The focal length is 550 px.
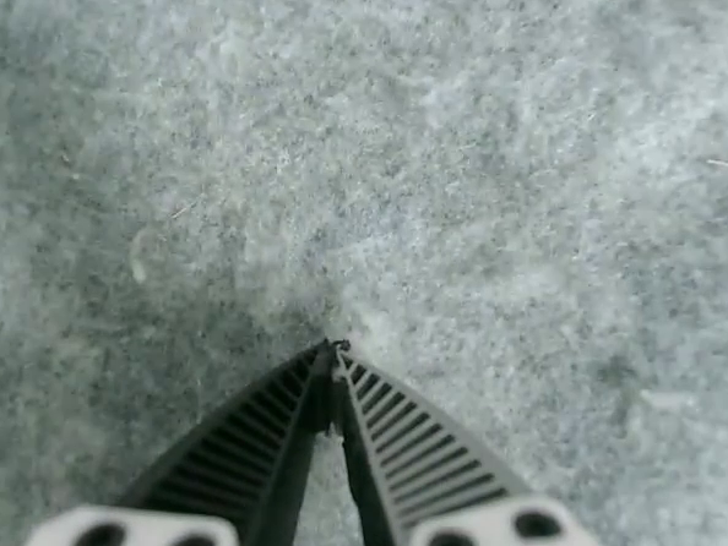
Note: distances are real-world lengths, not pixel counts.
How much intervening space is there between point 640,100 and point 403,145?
0.06m

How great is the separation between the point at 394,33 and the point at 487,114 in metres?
0.03

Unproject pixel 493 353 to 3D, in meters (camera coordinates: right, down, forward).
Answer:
(0.030, 0.019, 0.129)

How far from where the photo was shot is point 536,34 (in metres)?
0.13

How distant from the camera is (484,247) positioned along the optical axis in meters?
0.13

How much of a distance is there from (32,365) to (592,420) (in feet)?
0.45

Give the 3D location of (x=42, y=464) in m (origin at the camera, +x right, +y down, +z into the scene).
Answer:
(-0.080, 0.048, 0.138)

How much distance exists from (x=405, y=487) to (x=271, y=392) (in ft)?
0.12

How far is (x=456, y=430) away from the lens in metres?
0.10

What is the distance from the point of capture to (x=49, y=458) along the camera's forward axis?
13.8cm

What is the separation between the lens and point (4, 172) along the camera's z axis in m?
0.14

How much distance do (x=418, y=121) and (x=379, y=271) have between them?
0.04 meters

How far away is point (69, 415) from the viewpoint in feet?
0.45

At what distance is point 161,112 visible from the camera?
0.14 meters

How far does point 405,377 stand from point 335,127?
0.206 ft

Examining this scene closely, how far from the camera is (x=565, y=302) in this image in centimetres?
12.9

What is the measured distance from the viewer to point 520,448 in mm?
127

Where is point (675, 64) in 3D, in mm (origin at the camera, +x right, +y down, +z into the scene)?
(73, -49, 131)
